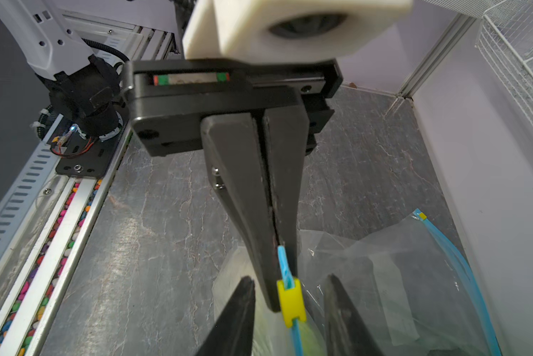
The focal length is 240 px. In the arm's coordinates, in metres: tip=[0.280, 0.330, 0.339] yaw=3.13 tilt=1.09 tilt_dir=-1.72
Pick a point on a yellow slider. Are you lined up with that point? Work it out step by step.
Yellow slider: pixel (291, 303)
Spot straight below the gripper: (287, 293)
Offset right in the picture ≈ 0.001 m
Offset up in the picture ≈ -0.003 m
Picture right, in the arm's axes = (cos(yaw), sin(yaw)) = (cos(3.13), sin(3.13)) = (-1.000, 0.012)
Picture up, in the arm's axes = (-sin(yaw), cos(yaw)) = (-0.012, -1.000)
Move = offset right × picture right + offset up × picture up = 0.001 × (-1.000, 0.012) + (-0.003) × (-0.012, -1.000) = (-0.001, 0.003) m
Goal = tip + move = (0.280, 0.330) + (-0.001, 0.003) = (0.279, 0.333) m
Distance to move = √((-0.001)² + 0.003²) = 0.003 m
Lined up (within 0.02 m)? 0.003 < 0.02, so yes
